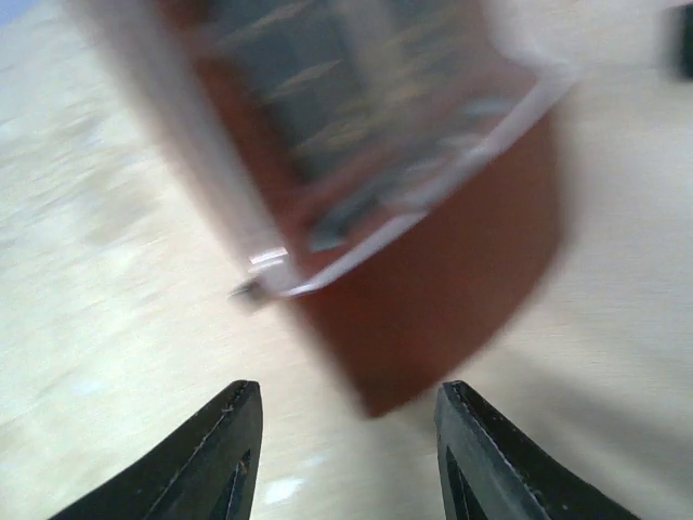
Q: From this vantage point, how far off is the point at (613, 213) (cm)? Roughly is fine.
A: around 14 cm
Q: Depth reading at the point at (130, 338) (cm)? Roughly is fine.
A: around 17 cm
Q: Range to the point at (181, 437) (cm)? Roughly is fine.
A: around 7 cm
